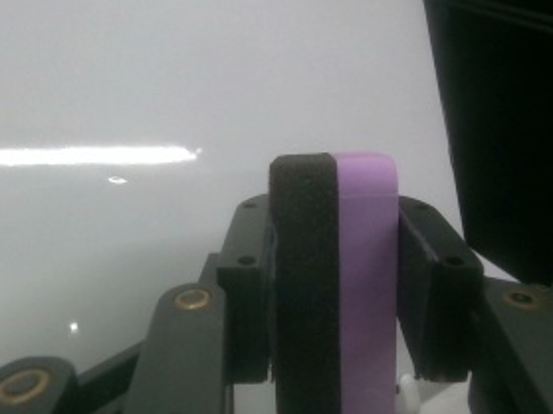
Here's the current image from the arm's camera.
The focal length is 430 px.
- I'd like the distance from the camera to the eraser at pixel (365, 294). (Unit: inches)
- about 3.7 in
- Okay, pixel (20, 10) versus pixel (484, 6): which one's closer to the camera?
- pixel (20, 10)
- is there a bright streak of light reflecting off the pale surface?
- yes, there's a bright streak of light on the left side of it.
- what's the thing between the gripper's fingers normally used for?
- wiping a whiteboard clean
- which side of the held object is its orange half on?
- that half is actually purple, not orange, and it's on the right.
